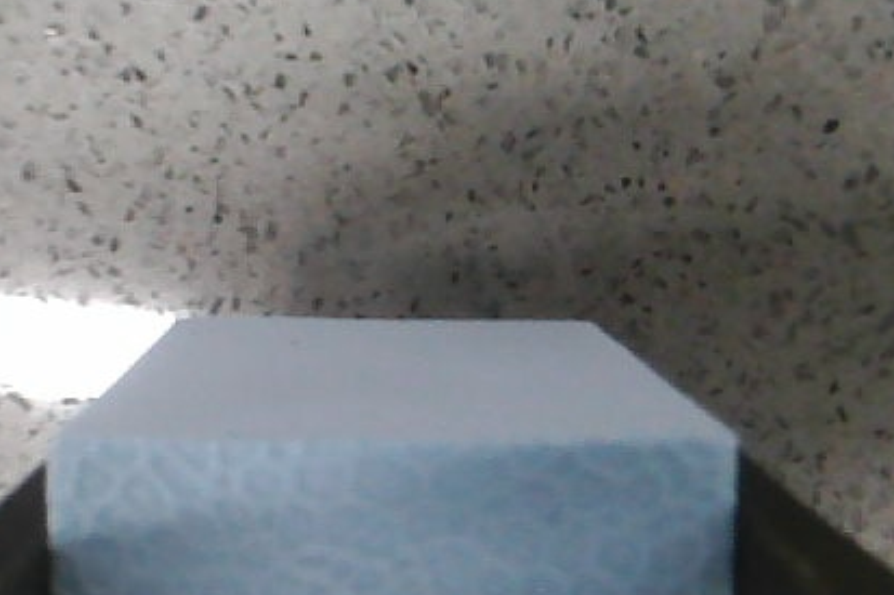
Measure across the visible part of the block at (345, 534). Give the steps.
Real size ≈ 5.8 cm
Edges: (48, 534), (732, 534)
Apparent size = 732 − 48 = 684 px
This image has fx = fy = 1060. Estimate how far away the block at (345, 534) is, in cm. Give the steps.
Distance = focal length × real size / apparent size = 1060 × 5.8 / 684 = 9.0 cm
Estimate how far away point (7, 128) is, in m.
0.177
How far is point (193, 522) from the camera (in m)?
0.091
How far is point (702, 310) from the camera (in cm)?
17.0
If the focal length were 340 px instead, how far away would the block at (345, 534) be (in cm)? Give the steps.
Distance = focal length × real size / apparent size = 340 × 5.8 / 684 = 2.9 cm
